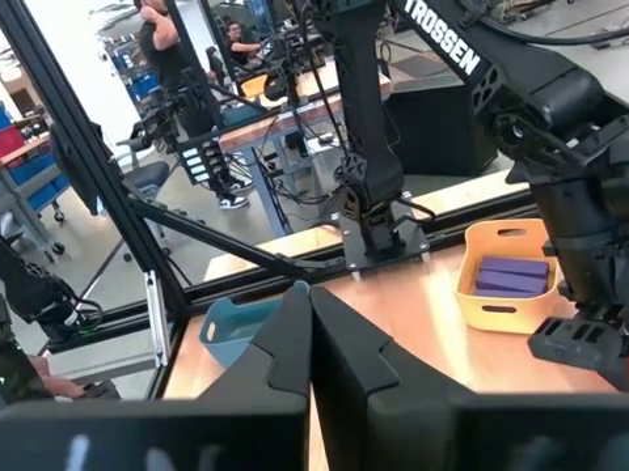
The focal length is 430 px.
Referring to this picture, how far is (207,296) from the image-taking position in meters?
0.726

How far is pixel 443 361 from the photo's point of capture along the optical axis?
480 mm

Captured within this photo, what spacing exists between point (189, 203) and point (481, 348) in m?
3.315

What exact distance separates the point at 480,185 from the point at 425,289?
11.12 inches

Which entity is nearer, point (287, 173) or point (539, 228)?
point (539, 228)

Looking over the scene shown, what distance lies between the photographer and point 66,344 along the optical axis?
0.731 m

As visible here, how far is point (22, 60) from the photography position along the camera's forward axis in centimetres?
50.9

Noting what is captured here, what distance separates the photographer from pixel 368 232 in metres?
0.660

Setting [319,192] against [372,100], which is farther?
[319,192]

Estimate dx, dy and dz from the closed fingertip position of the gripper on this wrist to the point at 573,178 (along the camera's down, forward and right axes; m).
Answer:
(-0.061, 0.231, 0.197)

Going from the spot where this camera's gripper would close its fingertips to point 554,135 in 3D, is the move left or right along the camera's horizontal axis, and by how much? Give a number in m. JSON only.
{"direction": "right", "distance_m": 0.182}

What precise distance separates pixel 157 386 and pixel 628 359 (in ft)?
1.753

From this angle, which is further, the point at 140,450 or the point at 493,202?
the point at 493,202

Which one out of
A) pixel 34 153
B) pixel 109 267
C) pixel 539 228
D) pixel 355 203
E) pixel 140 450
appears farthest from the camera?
pixel 34 153

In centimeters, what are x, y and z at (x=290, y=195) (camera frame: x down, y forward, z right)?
(-23.9, 252.8, -15.2)

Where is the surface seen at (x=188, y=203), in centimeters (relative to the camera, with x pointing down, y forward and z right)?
(-27.6, 353.5, -108.9)

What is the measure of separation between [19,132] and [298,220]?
2.835 m

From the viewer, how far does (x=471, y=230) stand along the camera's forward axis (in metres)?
0.575

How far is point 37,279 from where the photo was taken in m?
0.664

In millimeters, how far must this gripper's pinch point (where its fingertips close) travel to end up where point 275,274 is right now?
592

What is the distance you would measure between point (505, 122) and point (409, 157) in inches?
93.90

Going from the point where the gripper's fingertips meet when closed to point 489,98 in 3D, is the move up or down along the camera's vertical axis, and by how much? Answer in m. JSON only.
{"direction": "up", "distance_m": 0.131}

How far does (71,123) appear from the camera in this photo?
553 millimetres

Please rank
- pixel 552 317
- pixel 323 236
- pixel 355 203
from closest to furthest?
pixel 552 317 < pixel 355 203 < pixel 323 236

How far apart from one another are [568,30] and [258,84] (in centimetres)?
360.8

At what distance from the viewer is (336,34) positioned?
19.21 inches

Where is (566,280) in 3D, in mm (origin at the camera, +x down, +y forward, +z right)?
(39, 387, 216)
